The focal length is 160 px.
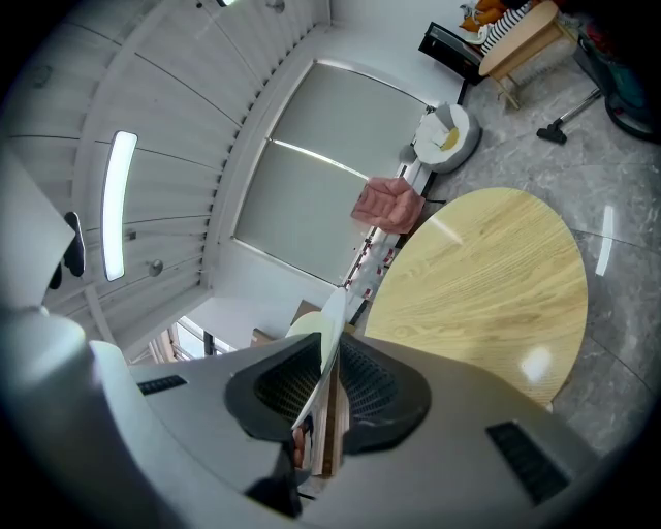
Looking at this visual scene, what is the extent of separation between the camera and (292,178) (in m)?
2.153

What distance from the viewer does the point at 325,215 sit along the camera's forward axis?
7.365 feet

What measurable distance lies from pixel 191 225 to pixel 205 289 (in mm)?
1294

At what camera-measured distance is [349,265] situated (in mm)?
2390

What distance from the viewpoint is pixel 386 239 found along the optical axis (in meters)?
2.036

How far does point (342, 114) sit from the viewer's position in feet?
6.002

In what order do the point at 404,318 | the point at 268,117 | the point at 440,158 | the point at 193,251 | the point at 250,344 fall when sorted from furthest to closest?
the point at 250,344 → the point at 193,251 → the point at 268,117 → the point at 440,158 → the point at 404,318

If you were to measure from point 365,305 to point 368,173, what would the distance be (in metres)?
1.982

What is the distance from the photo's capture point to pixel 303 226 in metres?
2.313

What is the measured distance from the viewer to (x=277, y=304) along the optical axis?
252.7 centimetres

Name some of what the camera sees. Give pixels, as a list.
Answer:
- pale window blind [309, 175]

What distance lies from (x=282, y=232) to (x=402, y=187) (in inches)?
69.75

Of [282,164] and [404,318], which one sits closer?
[404,318]

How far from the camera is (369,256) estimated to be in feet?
6.702

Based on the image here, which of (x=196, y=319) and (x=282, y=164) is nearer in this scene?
(x=282, y=164)

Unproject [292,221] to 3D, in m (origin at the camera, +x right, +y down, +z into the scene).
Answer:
(-0.566, -0.560, 2.305)

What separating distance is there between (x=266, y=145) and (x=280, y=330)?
3126mm

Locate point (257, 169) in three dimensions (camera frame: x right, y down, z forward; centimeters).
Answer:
(-113.9, -139.3, 214.7)
